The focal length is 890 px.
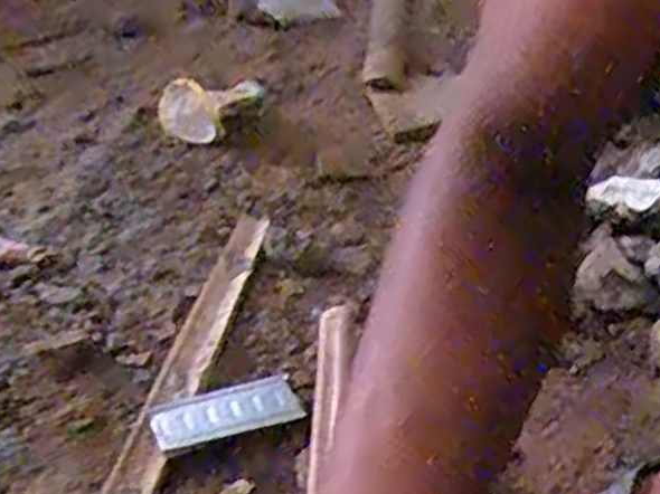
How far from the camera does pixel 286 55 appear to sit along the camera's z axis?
1046mm

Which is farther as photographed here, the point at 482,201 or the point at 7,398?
the point at 482,201

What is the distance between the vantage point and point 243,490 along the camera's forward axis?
0.559 metres

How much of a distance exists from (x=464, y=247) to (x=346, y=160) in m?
0.233

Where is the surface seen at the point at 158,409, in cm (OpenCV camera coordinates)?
(-11.4, 10.9, 59.1)

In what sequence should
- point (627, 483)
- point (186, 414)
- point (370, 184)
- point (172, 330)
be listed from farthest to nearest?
point (370, 184), point (172, 330), point (186, 414), point (627, 483)

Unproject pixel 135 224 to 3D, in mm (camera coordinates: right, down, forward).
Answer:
(-167, -19, 782)

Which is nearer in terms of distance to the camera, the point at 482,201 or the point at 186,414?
the point at 186,414

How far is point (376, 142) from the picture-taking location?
0.894 m

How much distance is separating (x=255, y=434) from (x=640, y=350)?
0.299m

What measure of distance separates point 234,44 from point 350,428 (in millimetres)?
718

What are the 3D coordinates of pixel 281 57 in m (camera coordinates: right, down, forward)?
(-0.054, -0.214, 1.037)

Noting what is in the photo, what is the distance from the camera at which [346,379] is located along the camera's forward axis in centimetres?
58.9

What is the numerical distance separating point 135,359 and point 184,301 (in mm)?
72

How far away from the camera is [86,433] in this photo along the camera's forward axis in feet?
1.976

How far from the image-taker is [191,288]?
28.24 inches

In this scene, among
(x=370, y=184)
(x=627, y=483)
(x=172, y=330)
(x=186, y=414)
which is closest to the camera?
(x=627, y=483)

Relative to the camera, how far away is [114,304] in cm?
69.6

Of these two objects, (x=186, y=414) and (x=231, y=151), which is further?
(x=231, y=151)

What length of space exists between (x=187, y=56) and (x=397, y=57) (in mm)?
274

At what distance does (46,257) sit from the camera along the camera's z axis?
2.391 ft

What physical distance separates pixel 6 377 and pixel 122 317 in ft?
0.311

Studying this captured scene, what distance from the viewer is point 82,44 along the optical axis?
37.05 inches
